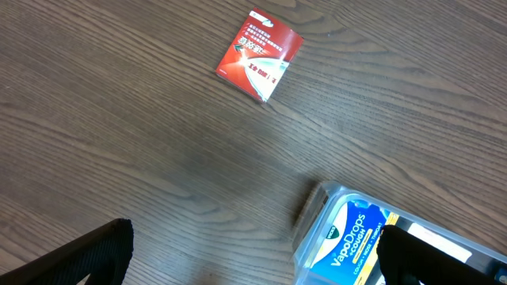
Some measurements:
The red carton width? Answer: The red carton has a width of 6.8 centimeters.
Can you tell how far the red carton is from the camera? Answer: In this image, the depth of the red carton is roughly 29.3 centimeters.
